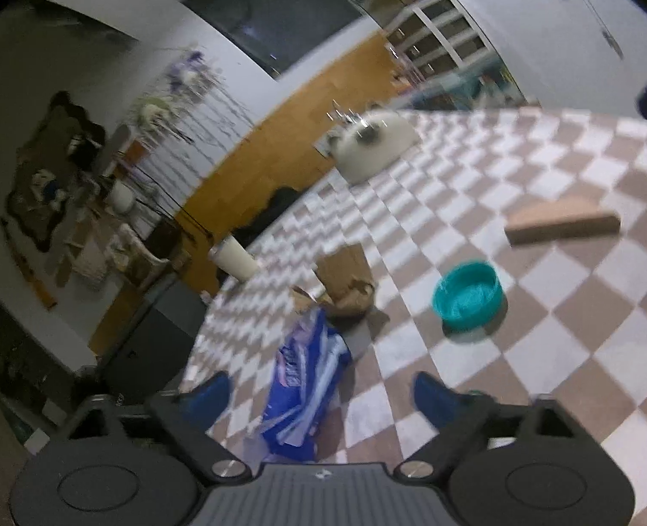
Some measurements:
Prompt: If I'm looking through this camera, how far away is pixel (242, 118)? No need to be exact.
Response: Somewhere near 144 cm.

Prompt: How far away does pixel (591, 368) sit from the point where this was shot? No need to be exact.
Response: Close to 11 cm.

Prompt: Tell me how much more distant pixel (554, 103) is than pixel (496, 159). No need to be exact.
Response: Something like 51 cm.

